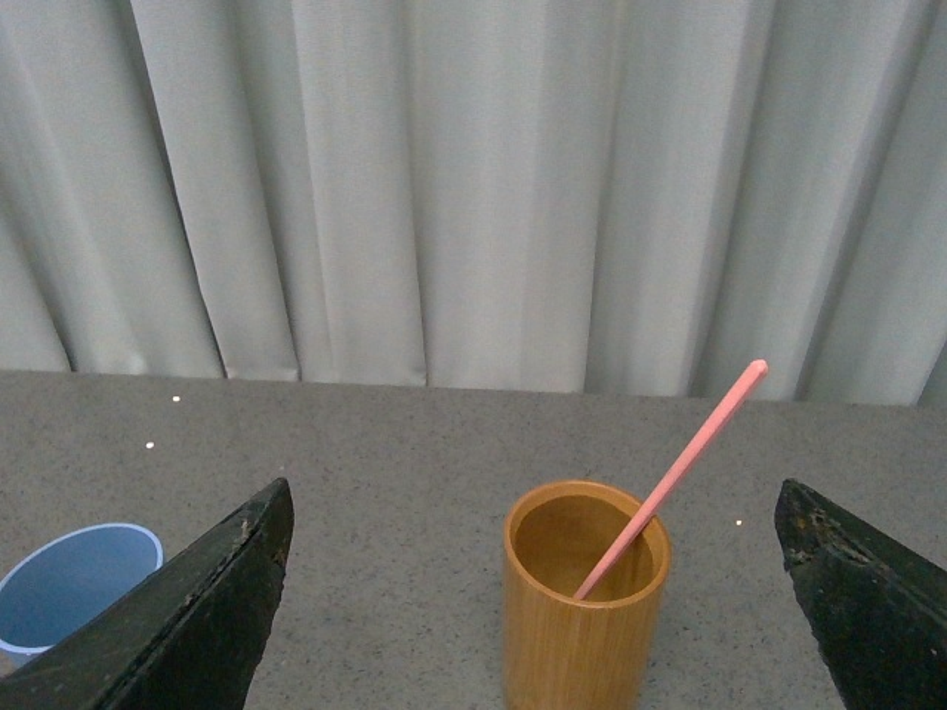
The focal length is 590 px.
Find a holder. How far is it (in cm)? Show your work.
Position in the image: (586, 651)
Opposite edges: (505, 595), (662, 595)
Size in the image = 662 - 505 = 157 px
True size ≈ 7.5 cm
Distance = focal length · true size / size in the image = 590 · 7.5 / 157 = 28.2 cm
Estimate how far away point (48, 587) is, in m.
0.317
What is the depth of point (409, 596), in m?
0.409
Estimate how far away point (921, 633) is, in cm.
7.1
